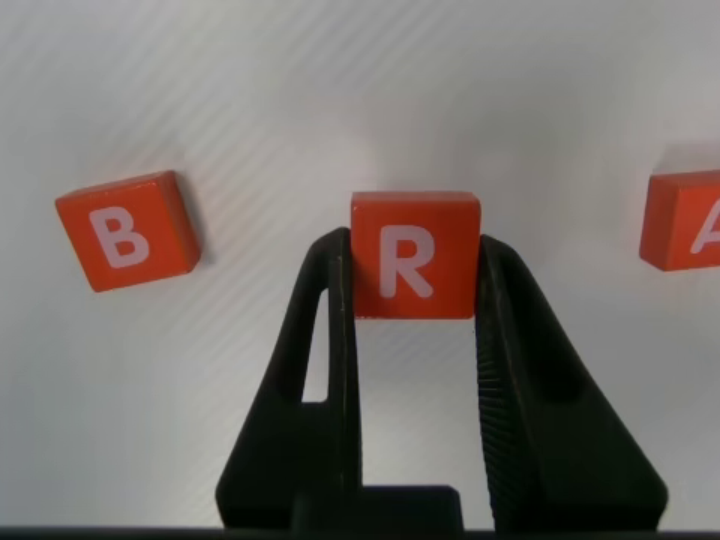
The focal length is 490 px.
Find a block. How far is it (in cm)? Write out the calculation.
Position in the image: (414, 227)
Edge pixels: (416, 192), (416, 318)
Apparent span = 318 - 192 = 126 px
Physical span ≈ 3.1 cm
Depth = focal length * physical span / apparent span = 490 * 3.1 / 126 = 12.1 cm
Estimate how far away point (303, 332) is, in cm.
9.6
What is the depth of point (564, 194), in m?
0.160
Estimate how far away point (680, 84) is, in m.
0.150
